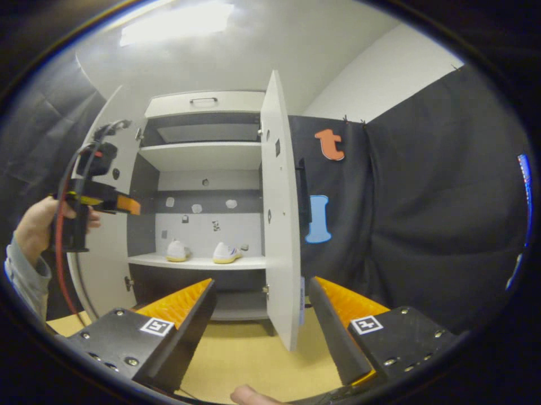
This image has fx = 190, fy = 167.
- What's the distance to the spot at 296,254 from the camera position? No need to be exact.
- 285 millimeters.
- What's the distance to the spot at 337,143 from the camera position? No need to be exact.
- 1133 millimeters.
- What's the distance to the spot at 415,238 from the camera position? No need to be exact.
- 742 millimeters.
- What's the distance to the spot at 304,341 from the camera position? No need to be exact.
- 404 millimeters.
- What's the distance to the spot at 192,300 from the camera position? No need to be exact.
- 101 millimeters.
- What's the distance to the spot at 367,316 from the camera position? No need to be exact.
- 68 millimeters.
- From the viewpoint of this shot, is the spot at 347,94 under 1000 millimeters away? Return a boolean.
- False
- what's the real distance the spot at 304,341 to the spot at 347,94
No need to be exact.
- 2026 millimeters.
